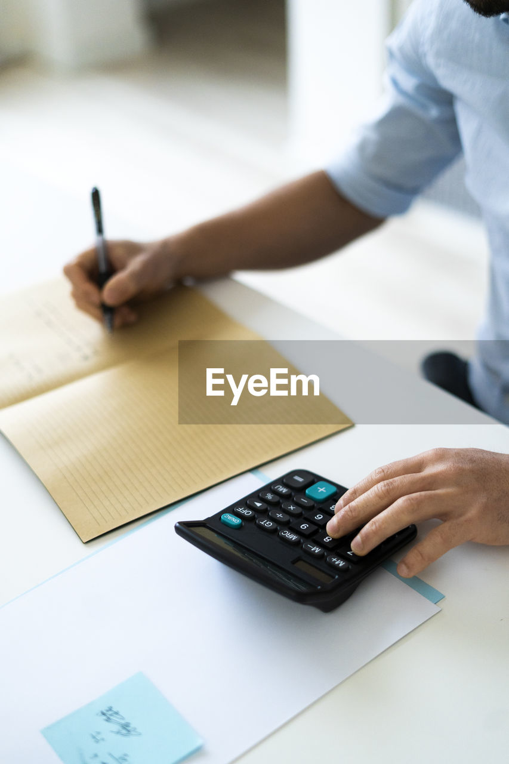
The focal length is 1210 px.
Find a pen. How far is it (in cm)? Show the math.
Location: (102, 258)
Edge pixels: (95, 188), (110, 333)
Span in the image = sqrt((110 - 95)**2 + (333 - 188)**2) = 146 px
True span ~ 13.2 cm
Depth = focal length * true span / span in the image = 1210 * 13.2 / 146 = 109.4 cm
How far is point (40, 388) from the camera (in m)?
0.993
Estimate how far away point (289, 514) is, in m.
0.843
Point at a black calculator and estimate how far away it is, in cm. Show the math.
Location: (292, 541)
Edge pixels: (177, 523), (383, 559)
Span in the image = sqrt((383 - 177)**2 + (559 - 523)**2) = 209 px
True span ~ 14.3 cm
Depth = focal length * true span / span in the image = 1210 * 14.3 / 209 = 82.8 cm
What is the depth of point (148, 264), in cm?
109.4
